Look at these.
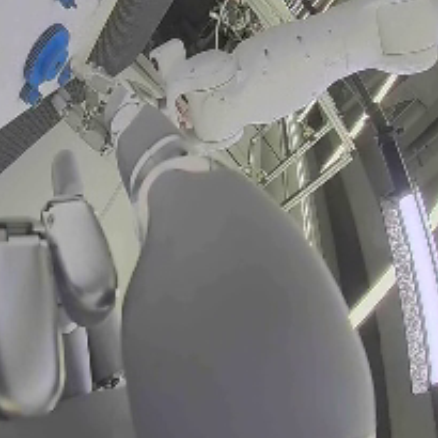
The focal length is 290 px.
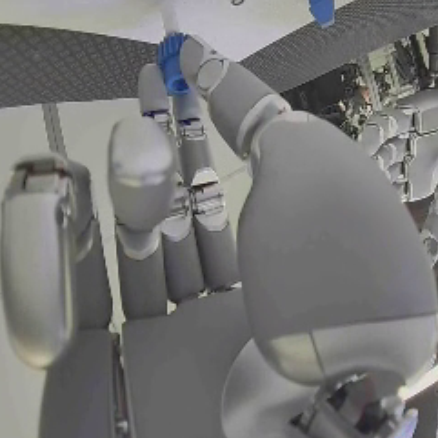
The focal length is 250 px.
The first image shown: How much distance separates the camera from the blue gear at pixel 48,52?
9.3 in

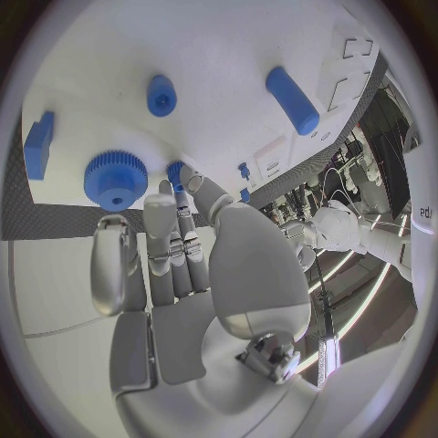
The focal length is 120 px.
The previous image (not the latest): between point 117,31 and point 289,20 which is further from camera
point 289,20

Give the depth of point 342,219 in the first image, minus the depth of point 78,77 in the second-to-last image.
114.0 in

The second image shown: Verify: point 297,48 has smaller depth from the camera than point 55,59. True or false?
false

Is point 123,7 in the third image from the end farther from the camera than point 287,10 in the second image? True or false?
true

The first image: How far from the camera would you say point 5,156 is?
13.1 in

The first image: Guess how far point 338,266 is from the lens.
113.1 in

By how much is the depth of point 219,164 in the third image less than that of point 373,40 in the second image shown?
8.3 in

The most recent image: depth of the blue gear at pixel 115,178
3.1 in

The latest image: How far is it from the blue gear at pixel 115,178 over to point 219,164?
4.8 in

